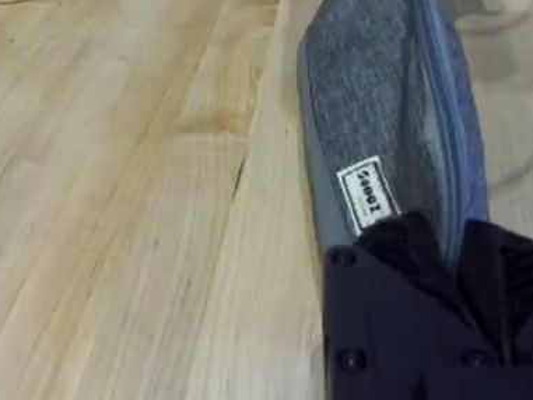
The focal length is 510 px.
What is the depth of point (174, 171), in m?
0.292
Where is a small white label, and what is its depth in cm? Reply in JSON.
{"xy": [364, 183], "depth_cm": 20.7}
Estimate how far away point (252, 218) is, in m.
0.269
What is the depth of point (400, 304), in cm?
14.2
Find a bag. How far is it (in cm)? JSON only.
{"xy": [392, 132], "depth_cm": 20.5}
